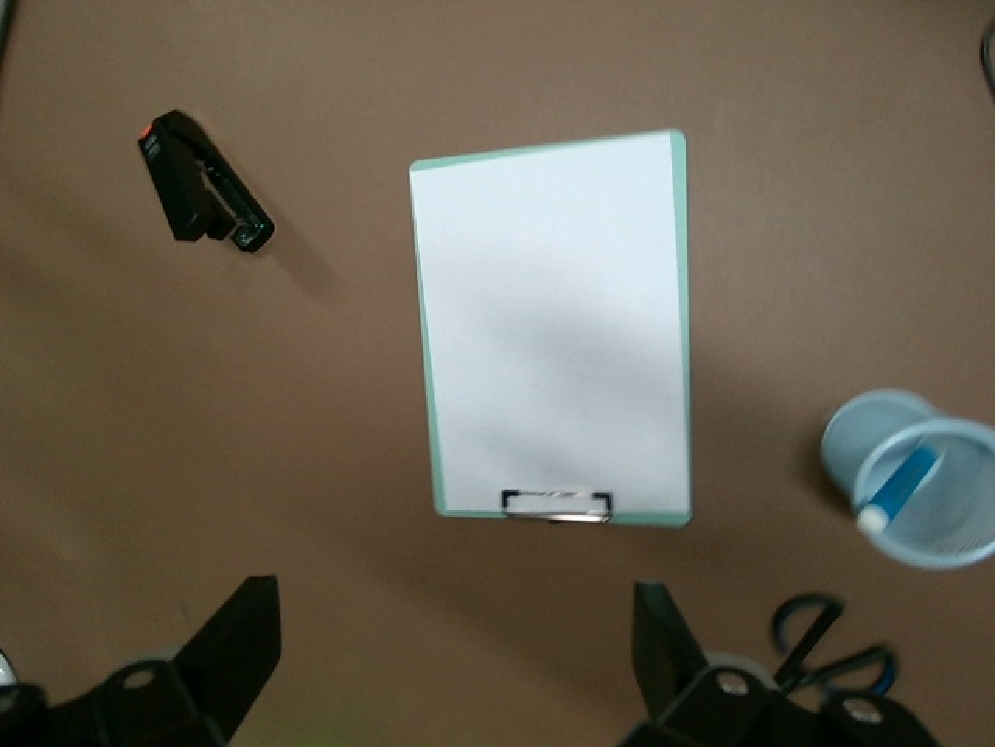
What planar move lines the claw up with the clipboard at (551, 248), no forward motion? Write numbers in words.
Right by five centimetres, up by twelve centimetres.

Measured only along the gripper's pointing direction, how far away from the fingertips is the blue marker? Write numbers in words.
Eighteen centimetres.

Left or right: which way must the jaws travel to line up with the blue marker?
Right.

So how far away from us is the clipboard in this picture? Write numbers in words.
Forty-eight centimetres.

